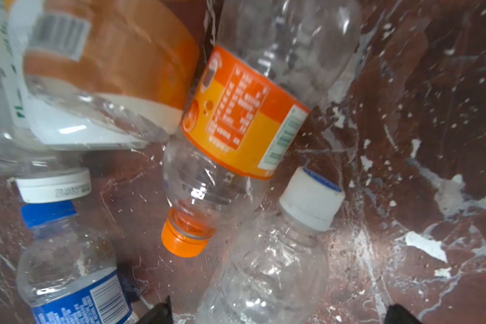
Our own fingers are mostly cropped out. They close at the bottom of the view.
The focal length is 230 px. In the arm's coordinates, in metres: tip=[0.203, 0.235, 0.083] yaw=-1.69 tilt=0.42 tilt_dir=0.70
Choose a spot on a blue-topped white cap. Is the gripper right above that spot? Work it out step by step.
Blue-topped white cap: pixel (311, 199)
Where the gripper would land: (289, 276)
Offset right in the image ≈ 0.010 m
Offset up in the image ≈ 0.039 m
Image right, in the arm's axes = (cos(yaw), sin(yaw)) = (cos(-1.69), sin(-1.69)) = (-0.119, -0.993)
Image up, in the arm's axes = (-sin(yaw), cos(yaw)) = (0.993, -0.119)
Move = offset right * image right + offset up * image up = 0.010 * (-0.119, -0.993) + 0.039 * (0.993, -0.119) = (0.038, -0.015) m
Goal = tip + move = (0.203, 0.235) + (0.038, -0.015) = (0.241, 0.220) m
Length of the move = sqrt(0.038^2 + (-0.015)^2) = 0.041 m
Lined up (within 0.02 m)? 0.041 >= 0.02, so no
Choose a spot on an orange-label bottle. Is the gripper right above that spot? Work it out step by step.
Orange-label bottle: pixel (242, 122)
Where the gripper would land: (289, 276)
Offset right in the image ≈ -0.020 m
Offset up in the image ≈ 0.074 m
Image right, in the arm's axes = (cos(yaw), sin(yaw)) = (cos(-1.69), sin(-1.69)) = (-0.119, -0.993)
Image up, in the arm's axes = (-sin(yaw), cos(yaw)) = (0.993, -0.119)
Move = offset right * image right + offset up * image up = -0.020 * (-0.119, -0.993) + 0.074 * (0.993, -0.119) = (0.076, 0.011) m
Goal = tip + move = (0.203, 0.235) + (0.076, 0.011) = (0.279, 0.246) m
Length of the move = sqrt(0.076^2 + 0.011^2) = 0.077 m
Lined up (within 0.02 m)? 0.077 >= 0.02, so no
